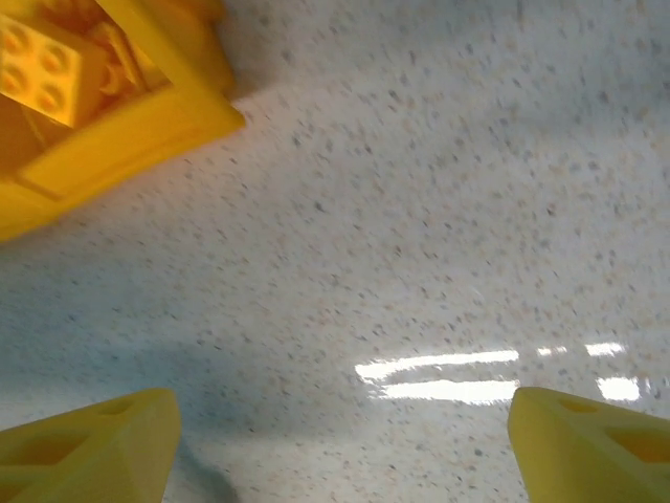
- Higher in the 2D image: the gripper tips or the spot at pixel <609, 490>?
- The gripper tips
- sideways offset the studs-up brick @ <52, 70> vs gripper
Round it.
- Left by 12 centimeters
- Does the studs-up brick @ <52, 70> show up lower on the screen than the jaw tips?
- No
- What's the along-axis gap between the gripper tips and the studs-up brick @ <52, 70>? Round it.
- About 11 centimeters
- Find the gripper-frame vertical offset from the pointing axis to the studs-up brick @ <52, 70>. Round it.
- Up by 7 centimeters
